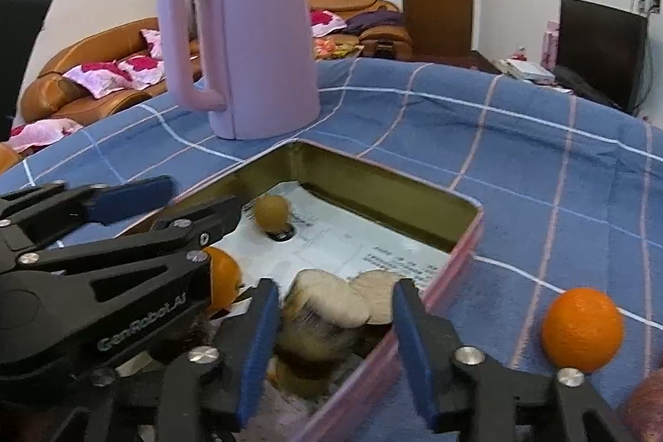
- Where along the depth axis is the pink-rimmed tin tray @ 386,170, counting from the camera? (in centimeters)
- Roughly 21.2 centimeters.
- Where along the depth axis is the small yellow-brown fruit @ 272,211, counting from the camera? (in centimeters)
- Roughly 22.0 centimeters.
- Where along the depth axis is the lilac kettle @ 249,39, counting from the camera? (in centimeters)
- Roughly 31.6 centimeters.
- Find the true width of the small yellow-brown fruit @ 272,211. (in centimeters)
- Looks like 2.3 centimeters.
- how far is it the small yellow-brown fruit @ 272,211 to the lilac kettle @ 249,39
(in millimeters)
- About 197 millimeters.
